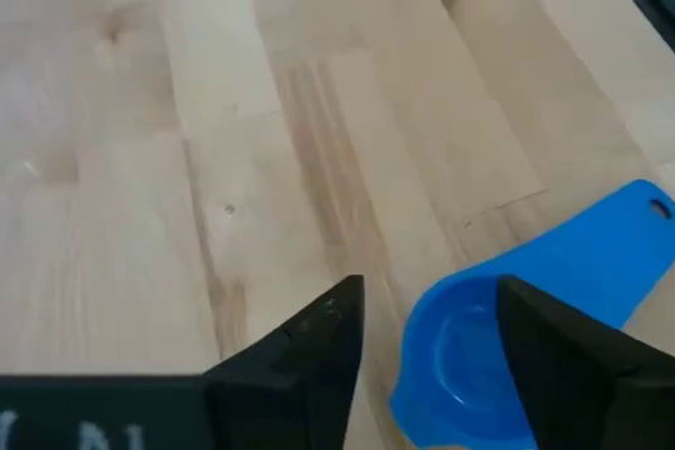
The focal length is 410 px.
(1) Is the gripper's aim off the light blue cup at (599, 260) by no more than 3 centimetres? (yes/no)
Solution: no
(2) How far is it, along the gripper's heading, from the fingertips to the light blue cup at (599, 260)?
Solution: 3 centimetres
